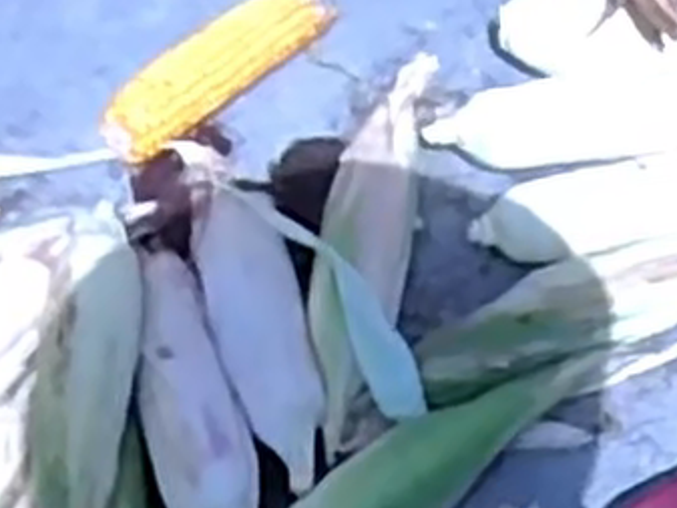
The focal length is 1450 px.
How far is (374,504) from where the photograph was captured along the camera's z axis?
790mm

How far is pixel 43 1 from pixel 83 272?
0.926 ft

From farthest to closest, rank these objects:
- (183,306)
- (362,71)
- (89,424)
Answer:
(362,71) → (183,306) → (89,424)

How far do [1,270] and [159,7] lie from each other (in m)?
0.253

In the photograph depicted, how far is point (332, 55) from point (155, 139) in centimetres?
13.5

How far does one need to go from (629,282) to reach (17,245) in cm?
35.6

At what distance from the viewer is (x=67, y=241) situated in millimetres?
860

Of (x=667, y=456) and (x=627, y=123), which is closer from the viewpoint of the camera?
(x=667, y=456)

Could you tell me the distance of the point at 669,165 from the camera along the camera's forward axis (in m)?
0.865

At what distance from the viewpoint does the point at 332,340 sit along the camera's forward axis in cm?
84.0

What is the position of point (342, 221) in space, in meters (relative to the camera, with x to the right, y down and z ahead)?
(0.003, -0.019, 0.860)

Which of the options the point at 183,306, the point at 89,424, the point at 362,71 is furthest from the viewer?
the point at 362,71

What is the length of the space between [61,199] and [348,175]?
0.633 ft

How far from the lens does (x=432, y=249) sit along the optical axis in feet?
2.942

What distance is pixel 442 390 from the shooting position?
2.721 ft

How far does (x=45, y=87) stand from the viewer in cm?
99.7

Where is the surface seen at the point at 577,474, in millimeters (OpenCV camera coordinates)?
(135, 125, 819)

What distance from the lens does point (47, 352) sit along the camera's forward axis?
2.625 ft

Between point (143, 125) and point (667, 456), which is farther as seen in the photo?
point (143, 125)

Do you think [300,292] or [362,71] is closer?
[300,292]

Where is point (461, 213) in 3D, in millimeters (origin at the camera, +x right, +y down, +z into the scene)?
(77, -25, 909)

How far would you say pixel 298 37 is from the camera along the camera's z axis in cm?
95.9

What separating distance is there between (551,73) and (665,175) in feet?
0.350
